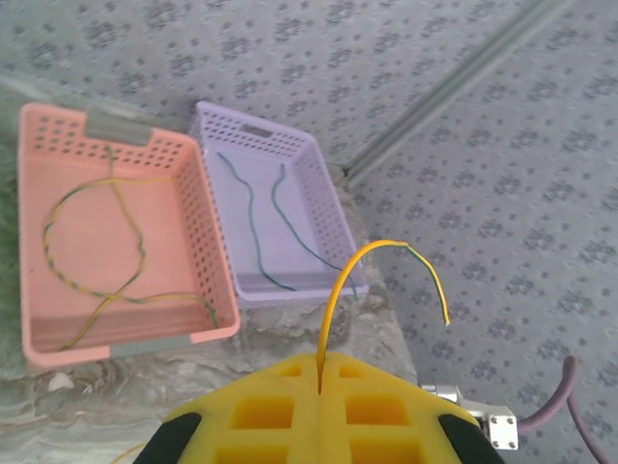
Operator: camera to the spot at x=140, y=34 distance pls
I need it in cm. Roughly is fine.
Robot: It's 53cm away.
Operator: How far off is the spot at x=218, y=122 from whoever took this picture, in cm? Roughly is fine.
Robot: It's 64cm away.
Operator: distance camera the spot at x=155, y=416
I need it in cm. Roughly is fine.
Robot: Maybe 42cm.
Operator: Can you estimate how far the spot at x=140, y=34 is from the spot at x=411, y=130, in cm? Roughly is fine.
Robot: Roughly 57cm.
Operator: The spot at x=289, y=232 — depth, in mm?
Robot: That's 700mm.
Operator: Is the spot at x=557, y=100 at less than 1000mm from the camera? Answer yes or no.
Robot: Yes
